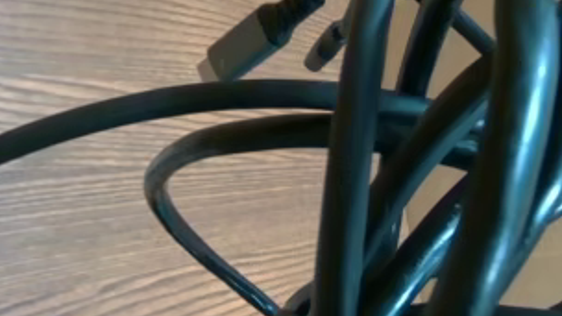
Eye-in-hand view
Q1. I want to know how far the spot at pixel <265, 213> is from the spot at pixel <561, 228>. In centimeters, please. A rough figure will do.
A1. 36 cm

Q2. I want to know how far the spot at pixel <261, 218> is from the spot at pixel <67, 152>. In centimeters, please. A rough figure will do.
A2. 22 cm

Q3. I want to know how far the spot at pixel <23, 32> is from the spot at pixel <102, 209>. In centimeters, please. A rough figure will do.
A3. 15 cm

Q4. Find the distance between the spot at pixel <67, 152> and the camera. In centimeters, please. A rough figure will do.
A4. 49 cm

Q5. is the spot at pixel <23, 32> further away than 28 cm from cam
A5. Yes

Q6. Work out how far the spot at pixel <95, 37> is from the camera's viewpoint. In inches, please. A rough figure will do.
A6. 21 in

